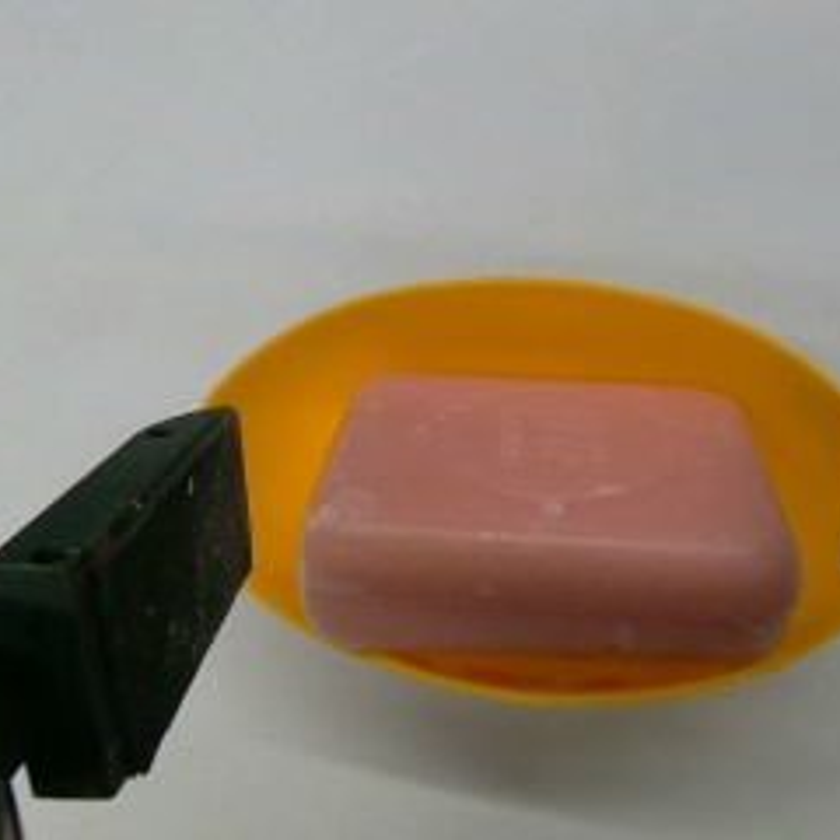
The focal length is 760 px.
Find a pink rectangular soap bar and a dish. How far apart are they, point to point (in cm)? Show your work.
Pink rectangular soap bar: pixel (551, 512), depth ≈ 11.3 cm
Dish: pixel (537, 351), depth ≈ 15.1 cm
Gap in the image plane ≈ 2.7 cm
Depth gap = 15.1 − 11.3 = 3.8 cm
Straight-line distance = √(gap in the image plane² + depth gap²) = √(2.7² + 3.8²) = 4.7 cm
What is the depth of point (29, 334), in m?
0.22
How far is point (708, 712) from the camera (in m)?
0.17
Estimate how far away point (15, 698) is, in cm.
6.5
